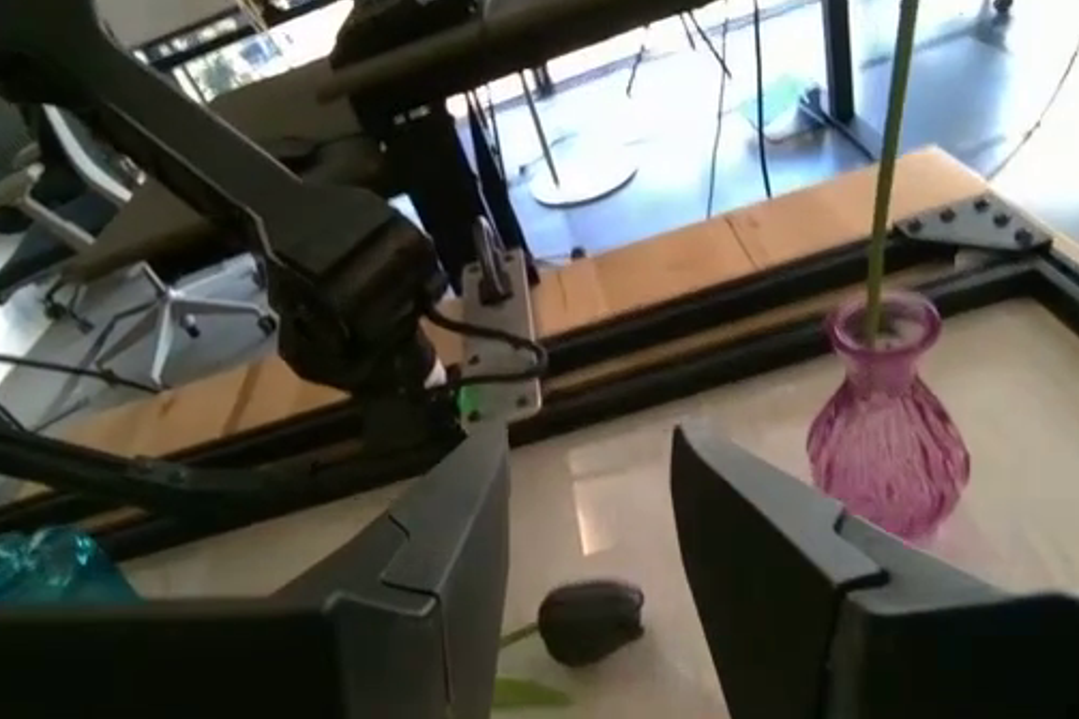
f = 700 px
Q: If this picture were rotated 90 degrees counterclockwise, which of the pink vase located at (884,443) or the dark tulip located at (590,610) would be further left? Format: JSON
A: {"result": "the pink vase"}
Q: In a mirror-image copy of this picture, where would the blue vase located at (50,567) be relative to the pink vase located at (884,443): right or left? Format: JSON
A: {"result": "right"}
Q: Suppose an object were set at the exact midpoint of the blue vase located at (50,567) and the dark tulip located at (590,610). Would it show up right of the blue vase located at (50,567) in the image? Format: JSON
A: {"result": "yes"}
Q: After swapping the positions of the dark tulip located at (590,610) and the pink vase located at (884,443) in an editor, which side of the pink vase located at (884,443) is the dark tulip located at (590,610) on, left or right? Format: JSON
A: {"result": "right"}
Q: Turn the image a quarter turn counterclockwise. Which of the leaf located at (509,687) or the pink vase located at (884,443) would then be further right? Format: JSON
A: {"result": "the leaf"}
